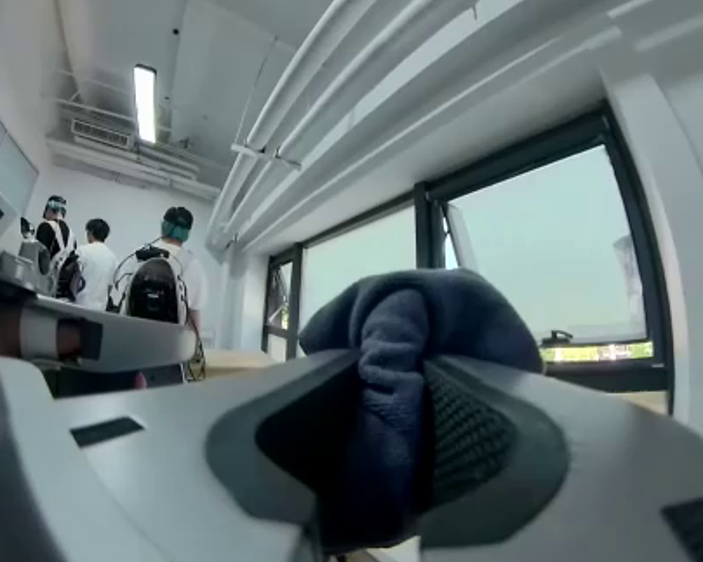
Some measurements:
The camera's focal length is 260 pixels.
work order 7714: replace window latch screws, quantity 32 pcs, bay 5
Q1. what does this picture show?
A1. a close-up of a gripper pinching a dark navy cloth, with people standing further back in a white room.

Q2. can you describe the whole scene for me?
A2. a gripper is holding a bunched-up dark blue cloth close to the camera, in a white room with dark-framed windows on the right. a few people stand in the background on the left, at least one with a black backpack-like pack on. white pipes run along the ceiling and a light is on up there.

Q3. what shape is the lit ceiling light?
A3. a long, thin rectangle

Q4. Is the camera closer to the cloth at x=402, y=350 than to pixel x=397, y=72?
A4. yes

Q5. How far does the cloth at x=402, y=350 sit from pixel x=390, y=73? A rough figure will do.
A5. 46 inches

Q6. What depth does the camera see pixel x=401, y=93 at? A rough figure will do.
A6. 35 inches

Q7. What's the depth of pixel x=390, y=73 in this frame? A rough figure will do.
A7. 34 inches

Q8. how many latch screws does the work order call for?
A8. 32 pcs

